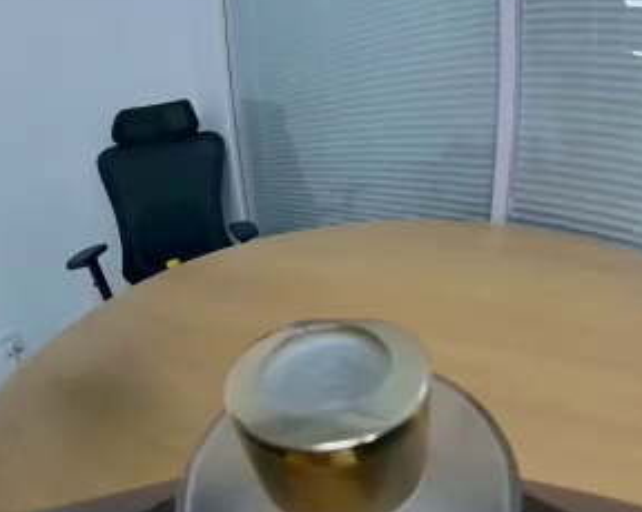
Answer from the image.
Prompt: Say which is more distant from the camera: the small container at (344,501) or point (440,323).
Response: point (440,323)

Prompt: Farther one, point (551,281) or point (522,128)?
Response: point (522,128)

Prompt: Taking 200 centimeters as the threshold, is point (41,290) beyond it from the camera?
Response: no

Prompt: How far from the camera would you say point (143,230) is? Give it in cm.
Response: 132.6

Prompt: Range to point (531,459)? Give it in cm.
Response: 15.4

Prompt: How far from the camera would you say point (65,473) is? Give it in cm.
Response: 16.8

